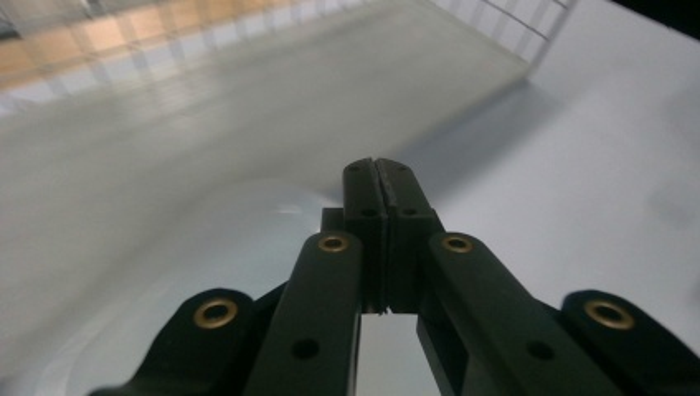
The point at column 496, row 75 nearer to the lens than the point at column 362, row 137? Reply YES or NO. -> NO
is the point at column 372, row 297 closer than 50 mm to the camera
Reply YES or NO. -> NO
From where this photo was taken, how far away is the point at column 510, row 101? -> 294 mm
